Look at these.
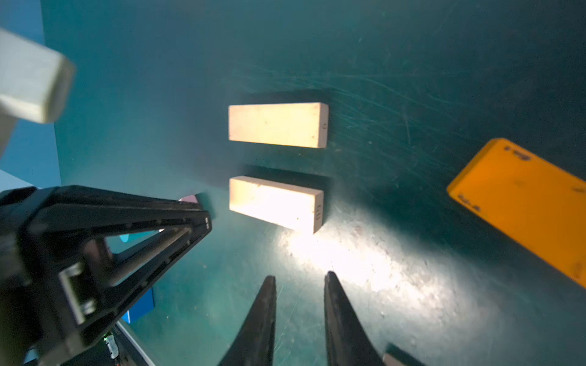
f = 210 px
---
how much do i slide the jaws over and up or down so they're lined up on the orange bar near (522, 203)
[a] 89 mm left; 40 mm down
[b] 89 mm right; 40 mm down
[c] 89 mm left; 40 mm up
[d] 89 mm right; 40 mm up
d
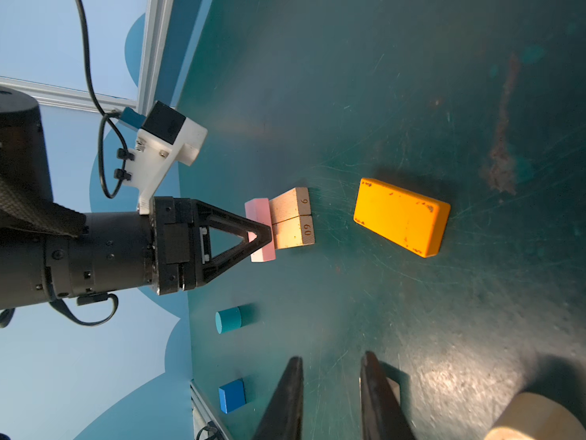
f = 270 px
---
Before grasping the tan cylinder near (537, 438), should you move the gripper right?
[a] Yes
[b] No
a
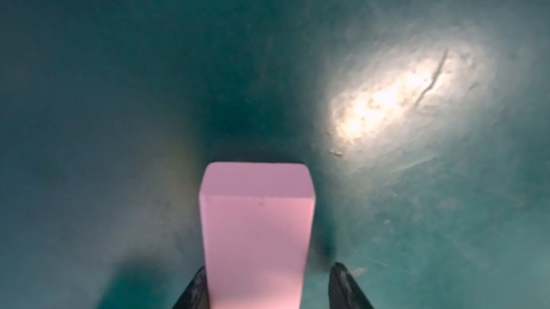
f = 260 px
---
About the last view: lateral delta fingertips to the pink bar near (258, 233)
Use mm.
3 mm left
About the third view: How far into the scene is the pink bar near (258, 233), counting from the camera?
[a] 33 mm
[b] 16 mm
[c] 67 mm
c
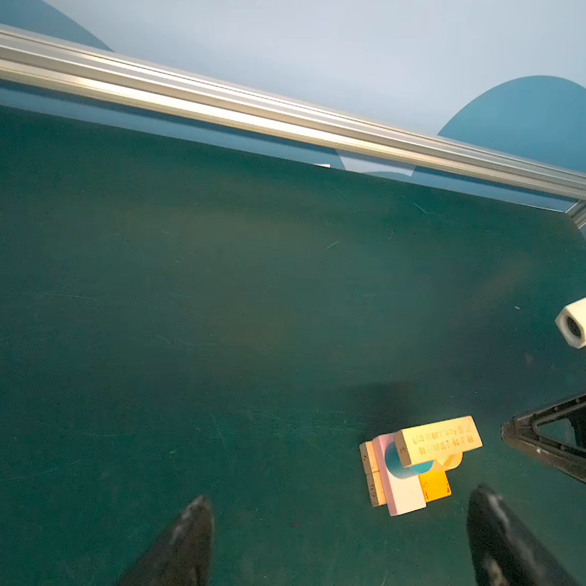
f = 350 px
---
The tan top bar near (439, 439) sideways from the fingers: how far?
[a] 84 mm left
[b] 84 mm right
b
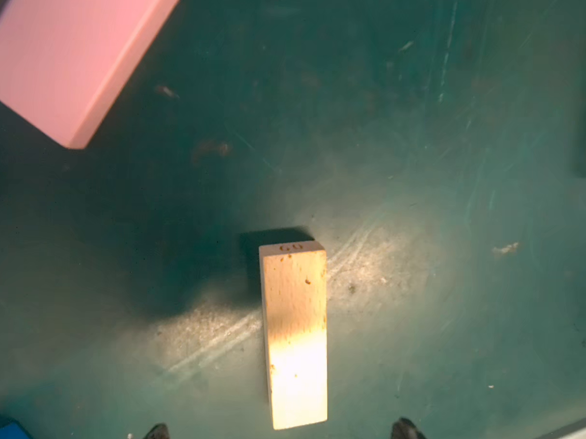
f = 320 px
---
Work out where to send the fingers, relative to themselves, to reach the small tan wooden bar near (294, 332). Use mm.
6 mm right; 3 mm up; 36 mm forward
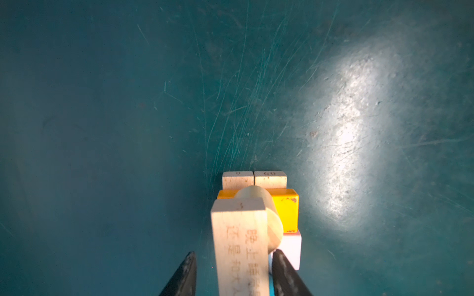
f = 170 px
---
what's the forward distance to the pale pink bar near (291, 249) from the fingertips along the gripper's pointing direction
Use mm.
20 mm
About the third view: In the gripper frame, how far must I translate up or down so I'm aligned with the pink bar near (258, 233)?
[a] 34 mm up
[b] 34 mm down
a
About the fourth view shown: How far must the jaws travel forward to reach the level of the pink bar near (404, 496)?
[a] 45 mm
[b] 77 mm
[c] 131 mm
c
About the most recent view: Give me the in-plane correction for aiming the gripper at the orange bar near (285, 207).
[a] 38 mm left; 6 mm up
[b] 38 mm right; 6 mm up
b
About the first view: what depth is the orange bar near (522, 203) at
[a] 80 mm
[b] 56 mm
a
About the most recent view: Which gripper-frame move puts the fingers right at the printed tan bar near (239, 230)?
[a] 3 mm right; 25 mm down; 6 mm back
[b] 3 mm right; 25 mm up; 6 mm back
b
